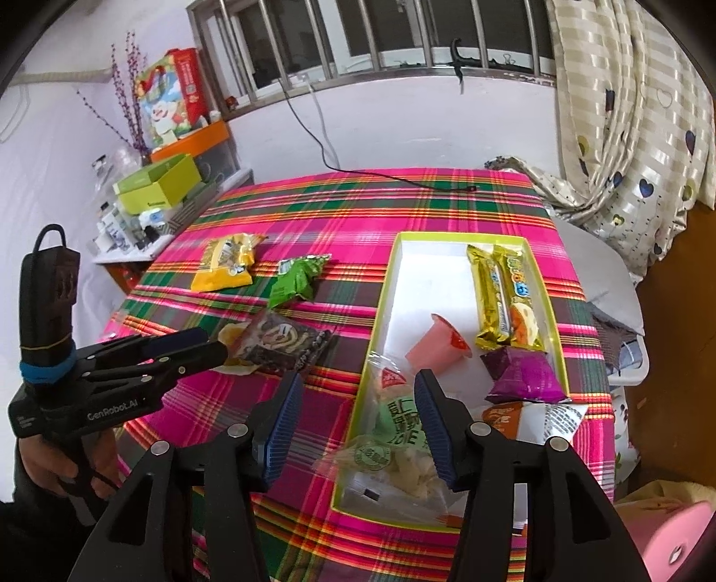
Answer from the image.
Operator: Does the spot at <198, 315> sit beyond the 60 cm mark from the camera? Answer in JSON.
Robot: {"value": false}
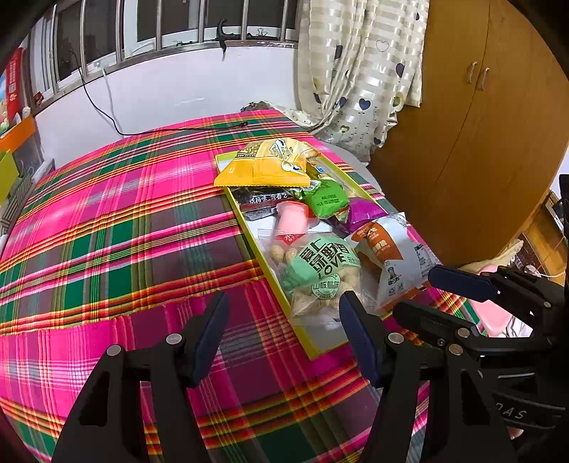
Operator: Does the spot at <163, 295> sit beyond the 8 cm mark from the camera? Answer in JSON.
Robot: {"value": true}
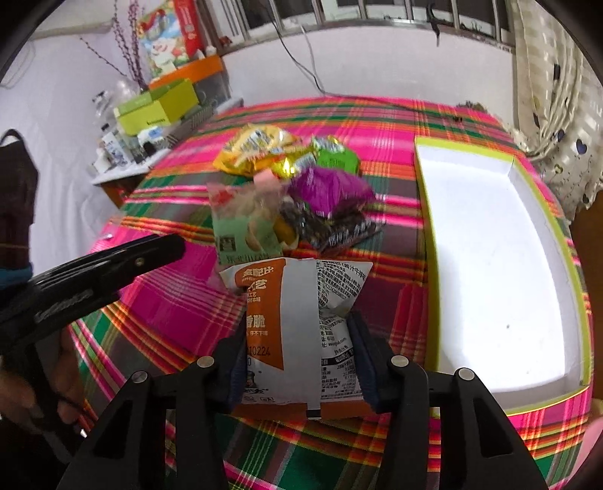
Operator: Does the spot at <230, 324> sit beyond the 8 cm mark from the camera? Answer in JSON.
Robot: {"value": true}
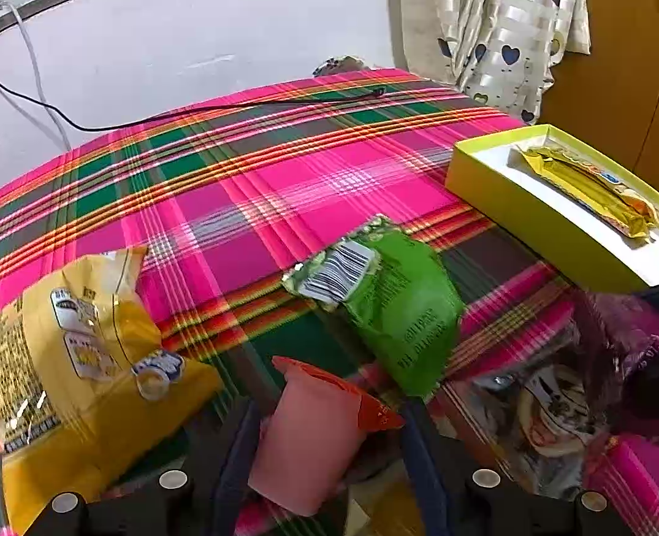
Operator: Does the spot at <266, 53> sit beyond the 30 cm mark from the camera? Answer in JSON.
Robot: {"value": true}
